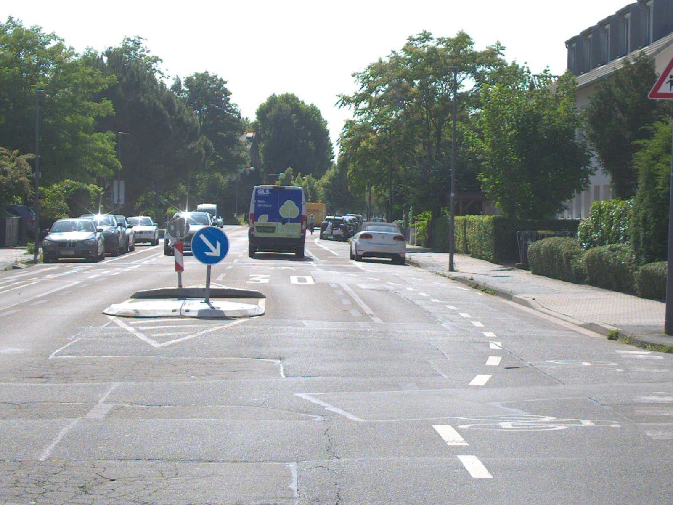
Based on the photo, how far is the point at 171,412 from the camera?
11.1 m

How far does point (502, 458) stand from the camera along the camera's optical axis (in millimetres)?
9103

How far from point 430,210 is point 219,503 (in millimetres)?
71912

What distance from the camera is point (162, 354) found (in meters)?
15.6

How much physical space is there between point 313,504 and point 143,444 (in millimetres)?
2025

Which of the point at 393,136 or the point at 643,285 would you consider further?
the point at 393,136

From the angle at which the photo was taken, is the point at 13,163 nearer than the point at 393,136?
Yes

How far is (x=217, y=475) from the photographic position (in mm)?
8563

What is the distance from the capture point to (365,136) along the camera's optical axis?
6897 cm

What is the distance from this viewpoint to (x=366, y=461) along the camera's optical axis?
9.01 metres

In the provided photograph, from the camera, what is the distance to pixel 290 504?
765cm

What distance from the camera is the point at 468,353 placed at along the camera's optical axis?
16289 mm

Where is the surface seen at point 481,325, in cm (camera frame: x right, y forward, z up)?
(208, 2067, -103)

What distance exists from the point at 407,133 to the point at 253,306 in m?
46.9

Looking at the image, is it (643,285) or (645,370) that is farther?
(643,285)

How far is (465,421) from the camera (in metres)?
10.8

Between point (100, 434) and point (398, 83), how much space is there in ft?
200

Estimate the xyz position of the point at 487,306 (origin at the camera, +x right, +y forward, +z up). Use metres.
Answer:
(2.62, 25.02, -0.92)

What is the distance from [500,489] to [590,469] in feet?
2.83

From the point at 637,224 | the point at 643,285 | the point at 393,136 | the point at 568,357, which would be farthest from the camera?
the point at 393,136

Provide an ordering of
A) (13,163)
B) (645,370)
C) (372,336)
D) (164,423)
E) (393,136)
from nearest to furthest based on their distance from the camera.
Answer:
(164,423)
(645,370)
(372,336)
(13,163)
(393,136)

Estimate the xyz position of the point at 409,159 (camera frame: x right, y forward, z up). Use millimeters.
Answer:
(3468, 68726, 4398)

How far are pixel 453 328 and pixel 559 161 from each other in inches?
1098
